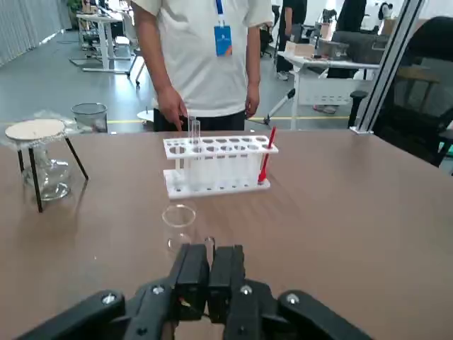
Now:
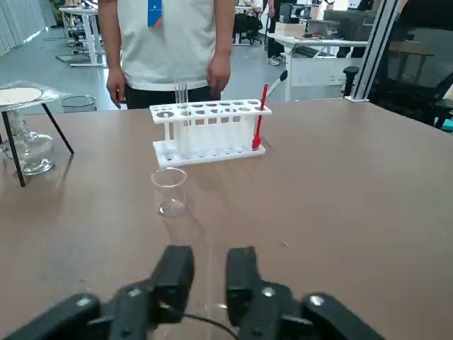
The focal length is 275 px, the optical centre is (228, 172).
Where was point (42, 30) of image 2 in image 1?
[57, 32]
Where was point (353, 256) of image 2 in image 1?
[348, 302]
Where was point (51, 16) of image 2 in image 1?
[67, 20]
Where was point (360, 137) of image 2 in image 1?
[362, 173]
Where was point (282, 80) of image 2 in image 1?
[289, 98]
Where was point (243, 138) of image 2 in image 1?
[250, 171]
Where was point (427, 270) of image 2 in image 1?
[418, 321]
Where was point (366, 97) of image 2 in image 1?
[370, 129]
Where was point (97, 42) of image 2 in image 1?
[110, 48]
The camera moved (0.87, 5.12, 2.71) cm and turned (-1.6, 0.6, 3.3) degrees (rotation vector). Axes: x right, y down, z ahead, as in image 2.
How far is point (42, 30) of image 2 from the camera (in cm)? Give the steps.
Same point in image 1: (57, 32)
Lens distortion: small
Corrected for the turn = (57, 32) rotated by (1.6, -0.6, -3.3) degrees = (42, 32)
Disparity in y = 32 − 30 = 2 px, too small to triangulate
Depth ≈ 643.1 cm
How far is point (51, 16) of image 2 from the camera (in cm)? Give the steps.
Same point in image 1: (67, 20)
Lens distortion: small
Corrected for the turn = (67, 20) rotated by (1.6, -0.6, -3.3) degrees = (52, 19)
Disparity in y = 19 − 16 = 3 px, too small to triangulate
Depth ≈ 694.1 cm
